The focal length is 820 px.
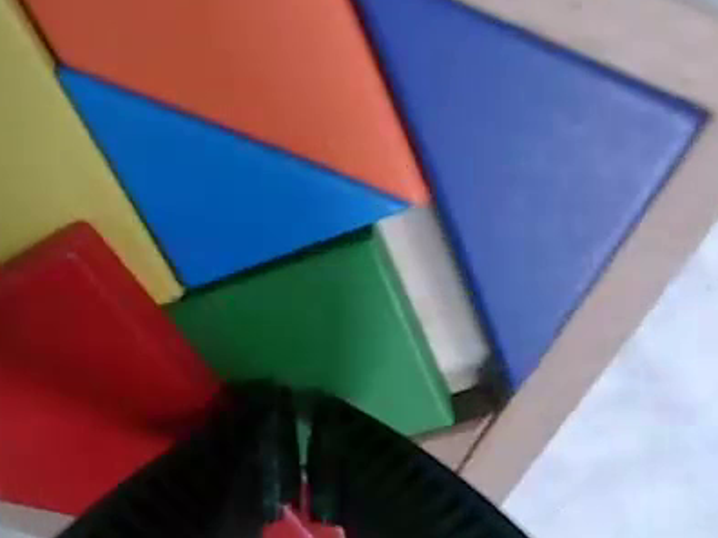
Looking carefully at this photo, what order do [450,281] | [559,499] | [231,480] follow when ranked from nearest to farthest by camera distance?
[231,480], [450,281], [559,499]

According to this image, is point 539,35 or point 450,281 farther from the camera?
point 450,281

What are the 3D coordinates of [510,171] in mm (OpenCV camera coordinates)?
(21, -13, 114)

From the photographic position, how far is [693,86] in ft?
0.357

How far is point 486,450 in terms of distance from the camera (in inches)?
5.44

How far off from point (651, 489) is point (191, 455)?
0.298ft

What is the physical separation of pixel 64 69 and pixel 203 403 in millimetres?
52

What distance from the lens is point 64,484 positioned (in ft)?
0.458

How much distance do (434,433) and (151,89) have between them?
0.071 metres

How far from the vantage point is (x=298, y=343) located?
4.98 inches

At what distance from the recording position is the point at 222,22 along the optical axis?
105 millimetres

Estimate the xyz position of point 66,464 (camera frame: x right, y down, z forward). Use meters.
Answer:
(-0.050, 0.033, 0.136)

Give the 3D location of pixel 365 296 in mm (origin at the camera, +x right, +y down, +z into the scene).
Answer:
(1, 4, 122)

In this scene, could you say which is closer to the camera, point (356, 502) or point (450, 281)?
point (356, 502)

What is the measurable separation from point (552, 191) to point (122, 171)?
0.060 metres

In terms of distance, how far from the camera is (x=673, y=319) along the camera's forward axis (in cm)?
13.5

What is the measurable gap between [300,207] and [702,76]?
5.5 cm

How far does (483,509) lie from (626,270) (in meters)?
0.044

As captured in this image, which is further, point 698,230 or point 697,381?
point 697,381

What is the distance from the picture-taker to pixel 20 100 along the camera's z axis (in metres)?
0.110

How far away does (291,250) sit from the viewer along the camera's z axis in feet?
0.396

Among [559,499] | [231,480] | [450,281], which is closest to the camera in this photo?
[231,480]

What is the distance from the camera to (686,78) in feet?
0.355
